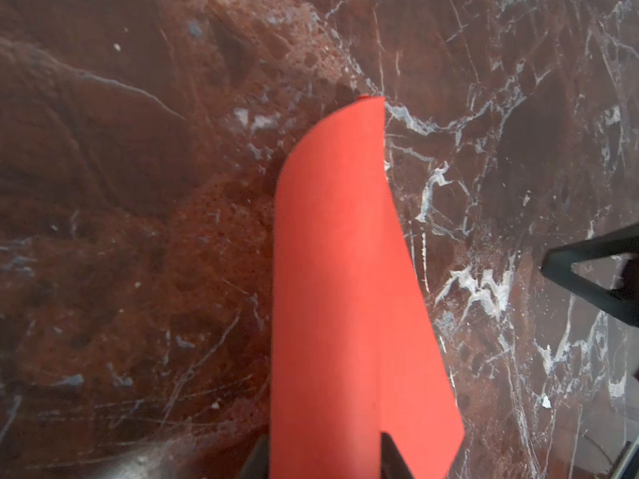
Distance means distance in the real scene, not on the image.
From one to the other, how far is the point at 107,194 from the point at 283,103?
0.074m

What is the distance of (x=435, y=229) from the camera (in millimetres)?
197

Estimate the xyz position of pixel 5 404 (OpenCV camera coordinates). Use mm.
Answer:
(-86, 42, 92)

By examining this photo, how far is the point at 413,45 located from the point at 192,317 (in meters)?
0.173

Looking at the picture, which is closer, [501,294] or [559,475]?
[501,294]

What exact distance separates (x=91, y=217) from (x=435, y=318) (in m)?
0.171

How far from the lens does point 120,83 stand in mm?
110

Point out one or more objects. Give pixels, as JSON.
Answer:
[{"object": "paper", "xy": [329, 298]}]

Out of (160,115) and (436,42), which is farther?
(436,42)

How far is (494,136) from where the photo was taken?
9.28 inches

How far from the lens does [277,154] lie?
14.1 cm

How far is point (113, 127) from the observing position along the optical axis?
0.109 m

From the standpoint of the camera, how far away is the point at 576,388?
0.310 meters

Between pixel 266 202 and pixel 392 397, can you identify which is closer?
pixel 266 202

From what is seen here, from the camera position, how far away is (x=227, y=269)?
0.127 meters

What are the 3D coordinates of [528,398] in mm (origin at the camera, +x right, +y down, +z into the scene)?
(164, 117, 257)

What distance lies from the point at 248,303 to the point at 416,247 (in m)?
0.100

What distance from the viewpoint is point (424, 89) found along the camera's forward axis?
19.4 centimetres
